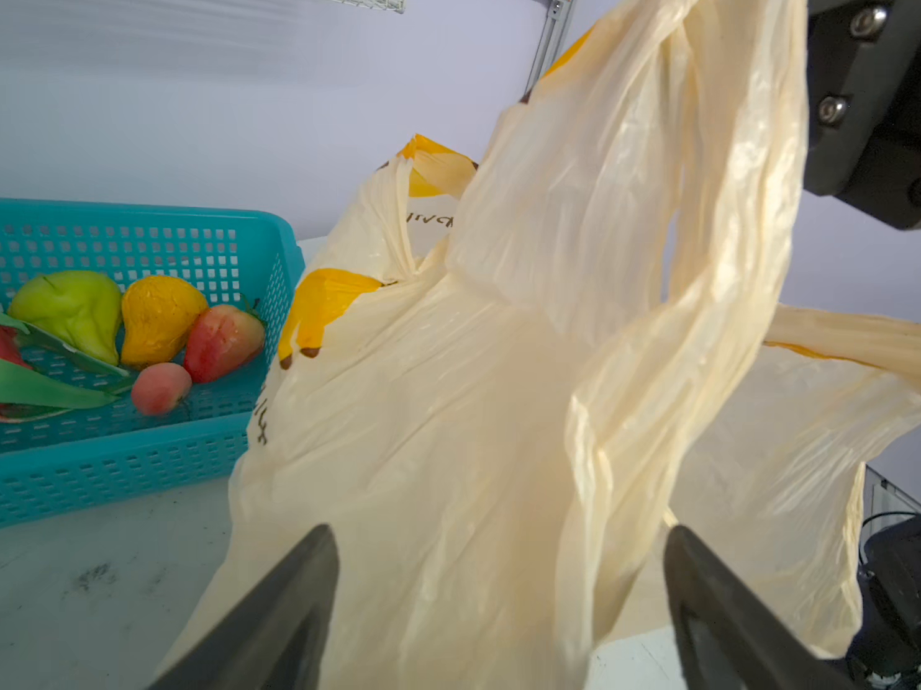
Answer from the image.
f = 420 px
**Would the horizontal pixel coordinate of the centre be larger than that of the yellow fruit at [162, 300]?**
yes

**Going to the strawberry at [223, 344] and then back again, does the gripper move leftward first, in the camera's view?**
yes

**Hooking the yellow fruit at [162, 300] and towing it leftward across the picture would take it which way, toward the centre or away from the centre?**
away from the centre

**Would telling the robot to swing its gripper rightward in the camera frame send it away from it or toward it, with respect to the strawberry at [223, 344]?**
away from it

